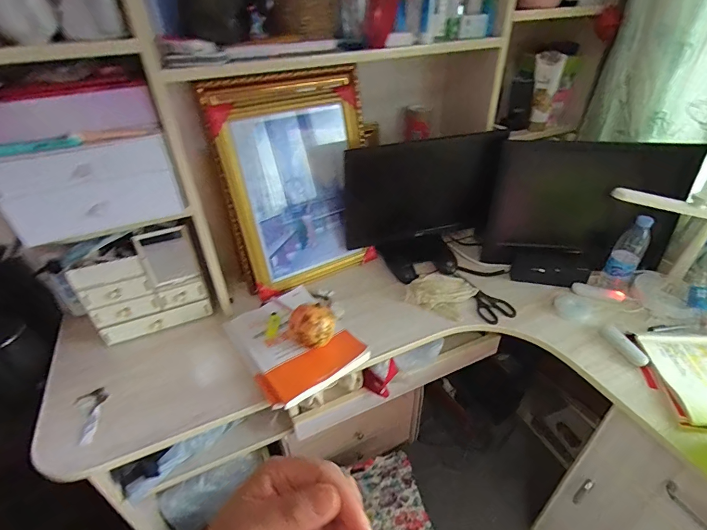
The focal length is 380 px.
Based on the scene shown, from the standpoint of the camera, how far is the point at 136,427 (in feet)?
2.426

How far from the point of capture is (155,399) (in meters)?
0.790

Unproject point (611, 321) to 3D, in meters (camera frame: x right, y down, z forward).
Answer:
(0.624, 0.138, 0.913)

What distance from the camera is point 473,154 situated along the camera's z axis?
41.55 inches

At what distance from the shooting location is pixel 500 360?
57.76 inches

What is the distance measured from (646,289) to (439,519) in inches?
40.53

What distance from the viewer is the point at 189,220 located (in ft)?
2.717

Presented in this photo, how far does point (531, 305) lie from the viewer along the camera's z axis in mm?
993

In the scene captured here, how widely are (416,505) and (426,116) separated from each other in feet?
3.671

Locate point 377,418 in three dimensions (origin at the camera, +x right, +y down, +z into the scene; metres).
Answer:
(0.079, 0.505, 1.247)

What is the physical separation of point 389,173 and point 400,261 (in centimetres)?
28.8

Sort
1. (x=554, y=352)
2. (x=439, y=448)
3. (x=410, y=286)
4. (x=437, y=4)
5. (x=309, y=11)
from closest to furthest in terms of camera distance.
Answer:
1. (x=309, y=11)
2. (x=437, y=4)
3. (x=554, y=352)
4. (x=410, y=286)
5. (x=439, y=448)

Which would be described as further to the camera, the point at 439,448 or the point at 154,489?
the point at 439,448

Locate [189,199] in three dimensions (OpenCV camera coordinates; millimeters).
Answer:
(-332, -132, 767)

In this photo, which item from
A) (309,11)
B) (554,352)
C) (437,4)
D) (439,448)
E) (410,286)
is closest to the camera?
(309,11)

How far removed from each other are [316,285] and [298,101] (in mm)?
479

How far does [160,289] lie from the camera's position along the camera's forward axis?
888 mm

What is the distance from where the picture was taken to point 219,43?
682 mm

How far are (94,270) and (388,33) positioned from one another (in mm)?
806

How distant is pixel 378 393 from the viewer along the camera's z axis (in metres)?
0.922

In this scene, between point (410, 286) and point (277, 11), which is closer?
point (277, 11)

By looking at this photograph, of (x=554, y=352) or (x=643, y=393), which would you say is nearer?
(x=643, y=393)

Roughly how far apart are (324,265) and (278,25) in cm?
59.3
